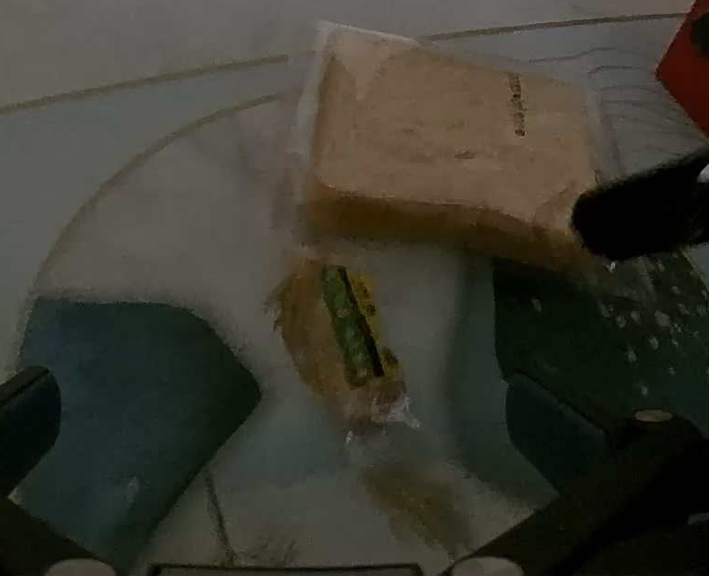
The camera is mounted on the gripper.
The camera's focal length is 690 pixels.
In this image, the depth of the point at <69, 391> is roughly 17.7 cm.
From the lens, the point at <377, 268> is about 21.7 cm away.
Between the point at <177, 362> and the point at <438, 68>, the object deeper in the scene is the point at <438, 68>.
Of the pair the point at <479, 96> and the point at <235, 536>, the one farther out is the point at <479, 96>.
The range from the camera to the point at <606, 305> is 22.9 cm.
